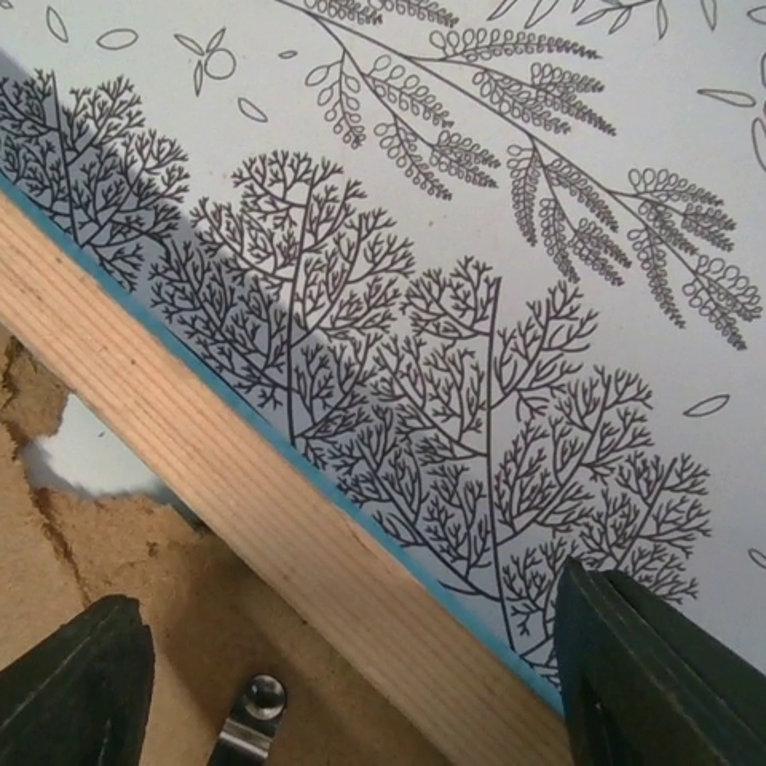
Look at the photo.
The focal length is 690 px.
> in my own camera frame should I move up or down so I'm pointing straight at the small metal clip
Down
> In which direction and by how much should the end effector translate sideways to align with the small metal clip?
Left 1.4 centimeters
